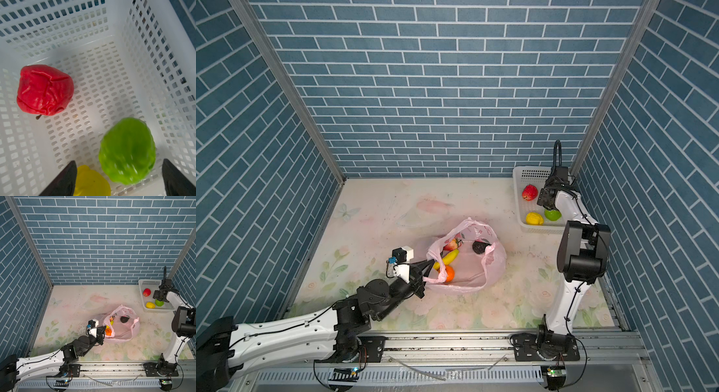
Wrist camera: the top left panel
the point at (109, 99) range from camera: 216 millimetres
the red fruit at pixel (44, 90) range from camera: 154 millimetres
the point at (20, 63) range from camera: 230 millimetres
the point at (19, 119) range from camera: 189 millimetres
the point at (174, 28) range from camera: 115 millimetres
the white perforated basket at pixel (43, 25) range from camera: 191 millimetres
